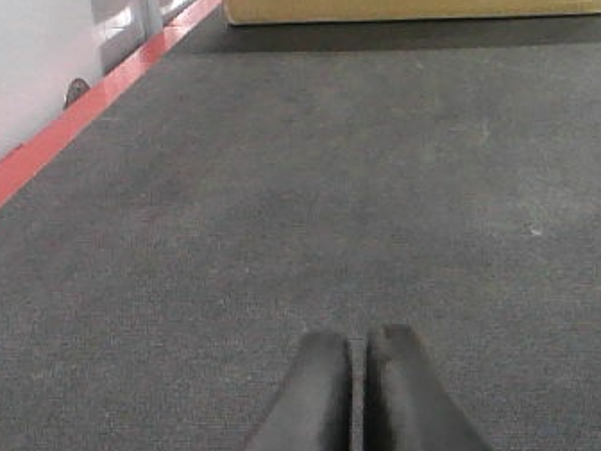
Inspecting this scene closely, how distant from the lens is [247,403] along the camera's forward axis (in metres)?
0.411

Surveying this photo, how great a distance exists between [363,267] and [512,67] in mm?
405

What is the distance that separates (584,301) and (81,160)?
42.8 centimetres

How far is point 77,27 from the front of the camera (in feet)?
3.098

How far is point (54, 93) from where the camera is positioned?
2.907ft

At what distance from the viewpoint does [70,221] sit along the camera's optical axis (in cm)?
61.5

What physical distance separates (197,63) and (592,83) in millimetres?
415

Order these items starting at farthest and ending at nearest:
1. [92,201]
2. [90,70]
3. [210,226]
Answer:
[90,70], [92,201], [210,226]

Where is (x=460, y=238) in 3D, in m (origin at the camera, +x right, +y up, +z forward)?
(0.096, -0.008, 0.529)

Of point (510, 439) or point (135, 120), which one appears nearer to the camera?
point (510, 439)

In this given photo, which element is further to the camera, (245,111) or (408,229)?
(245,111)

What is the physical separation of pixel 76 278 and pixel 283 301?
0.134 metres

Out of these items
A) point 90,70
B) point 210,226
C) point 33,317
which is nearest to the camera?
point 33,317

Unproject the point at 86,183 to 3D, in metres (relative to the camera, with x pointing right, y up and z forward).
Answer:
(-0.160, 0.032, 0.675)

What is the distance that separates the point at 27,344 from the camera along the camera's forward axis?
1.572 ft

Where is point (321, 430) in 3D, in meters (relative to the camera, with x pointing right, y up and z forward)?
(0.002, -0.020, 0.090)

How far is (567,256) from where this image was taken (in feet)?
1.636

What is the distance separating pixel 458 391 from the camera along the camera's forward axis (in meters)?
0.402

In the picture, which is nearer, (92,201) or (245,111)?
(92,201)

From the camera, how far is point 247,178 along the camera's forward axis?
648 mm

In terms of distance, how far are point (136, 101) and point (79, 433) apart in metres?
0.493

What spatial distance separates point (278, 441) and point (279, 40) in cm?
95.0

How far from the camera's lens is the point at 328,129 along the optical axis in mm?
723
